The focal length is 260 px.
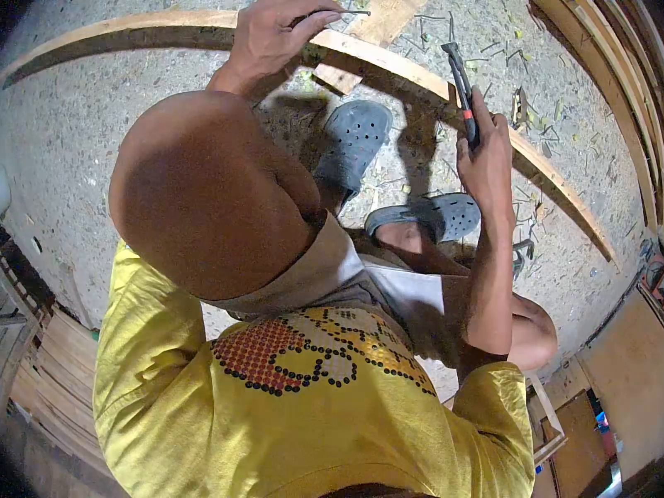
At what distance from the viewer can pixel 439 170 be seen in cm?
54.4

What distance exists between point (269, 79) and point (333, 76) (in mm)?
155

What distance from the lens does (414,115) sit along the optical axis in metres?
0.477

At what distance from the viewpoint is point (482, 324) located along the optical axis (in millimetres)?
303

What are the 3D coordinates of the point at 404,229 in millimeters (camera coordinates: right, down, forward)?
(157, -43, 538)

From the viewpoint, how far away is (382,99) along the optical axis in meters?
0.455

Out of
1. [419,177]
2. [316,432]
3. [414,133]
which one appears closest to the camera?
[316,432]

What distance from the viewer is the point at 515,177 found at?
1.794ft

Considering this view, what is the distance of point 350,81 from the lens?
0.370 meters

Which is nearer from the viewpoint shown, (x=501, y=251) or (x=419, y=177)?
(x=501, y=251)

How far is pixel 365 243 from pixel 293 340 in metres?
0.455

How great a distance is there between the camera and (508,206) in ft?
0.858

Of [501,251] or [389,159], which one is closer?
[501,251]

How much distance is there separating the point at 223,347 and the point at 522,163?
0.772 m

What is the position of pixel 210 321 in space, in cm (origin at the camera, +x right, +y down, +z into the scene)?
(-42.4, 25.5, 79.4)

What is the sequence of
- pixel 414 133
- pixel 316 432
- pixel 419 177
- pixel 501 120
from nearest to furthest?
pixel 316 432
pixel 501 120
pixel 414 133
pixel 419 177

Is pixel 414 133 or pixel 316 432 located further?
pixel 414 133

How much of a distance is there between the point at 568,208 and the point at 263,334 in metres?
1.014

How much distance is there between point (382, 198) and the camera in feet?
1.942

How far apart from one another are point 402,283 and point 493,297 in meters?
0.171

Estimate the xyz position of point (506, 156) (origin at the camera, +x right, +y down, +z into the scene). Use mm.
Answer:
(217, -114, 246)

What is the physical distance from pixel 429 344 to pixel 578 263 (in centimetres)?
103.9

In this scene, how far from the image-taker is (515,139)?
31.9 cm
